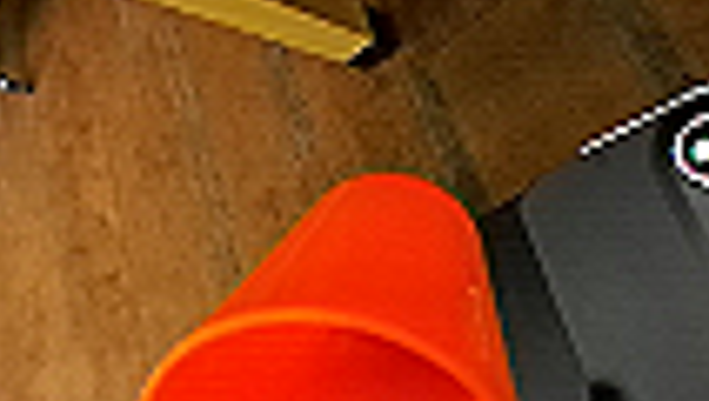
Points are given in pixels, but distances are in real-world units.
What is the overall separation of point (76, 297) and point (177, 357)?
188.2 centimetres

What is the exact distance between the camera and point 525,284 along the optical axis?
57.6 cm

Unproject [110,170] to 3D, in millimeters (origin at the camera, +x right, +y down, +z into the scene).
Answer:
(-670, -85, 1735)

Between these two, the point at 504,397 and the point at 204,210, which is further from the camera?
the point at 204,210

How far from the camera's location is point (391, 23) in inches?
41.07

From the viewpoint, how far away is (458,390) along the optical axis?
15.6 cm

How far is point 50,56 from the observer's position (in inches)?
81.82

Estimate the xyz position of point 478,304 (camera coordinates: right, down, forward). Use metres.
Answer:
(0.027, 0.023, 0.133)

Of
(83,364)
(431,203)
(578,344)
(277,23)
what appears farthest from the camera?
(83,364)

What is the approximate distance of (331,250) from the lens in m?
0.137

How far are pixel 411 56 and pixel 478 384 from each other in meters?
0.951

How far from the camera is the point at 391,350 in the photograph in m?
0.158

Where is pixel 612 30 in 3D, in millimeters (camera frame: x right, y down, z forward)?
(346, -230, 778)

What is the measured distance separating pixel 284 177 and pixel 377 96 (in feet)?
0.918

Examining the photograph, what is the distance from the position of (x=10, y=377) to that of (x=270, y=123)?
1513 millimetres

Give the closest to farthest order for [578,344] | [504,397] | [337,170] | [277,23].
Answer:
[504,397]
[578,344]
[277,23]
[337,170]

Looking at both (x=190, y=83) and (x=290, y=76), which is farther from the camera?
(x=190, y=83)

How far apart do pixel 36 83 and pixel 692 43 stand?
2084mm

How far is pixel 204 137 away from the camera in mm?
1430

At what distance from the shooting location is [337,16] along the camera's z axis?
0.930 m

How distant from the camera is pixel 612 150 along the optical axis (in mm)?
484

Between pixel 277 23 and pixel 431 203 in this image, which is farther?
pixel 277 23

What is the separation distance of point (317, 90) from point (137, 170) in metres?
0.694
